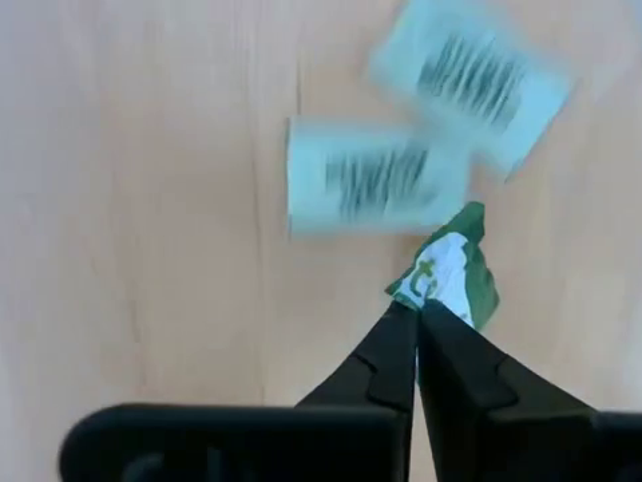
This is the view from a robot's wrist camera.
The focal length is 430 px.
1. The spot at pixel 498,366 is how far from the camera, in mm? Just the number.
68
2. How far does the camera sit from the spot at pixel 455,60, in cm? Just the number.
14.0
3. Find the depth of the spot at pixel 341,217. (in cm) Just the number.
15.6
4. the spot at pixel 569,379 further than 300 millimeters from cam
No
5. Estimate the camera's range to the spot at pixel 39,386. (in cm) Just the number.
17.8
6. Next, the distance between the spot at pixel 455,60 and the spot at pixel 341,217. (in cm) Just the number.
6.5
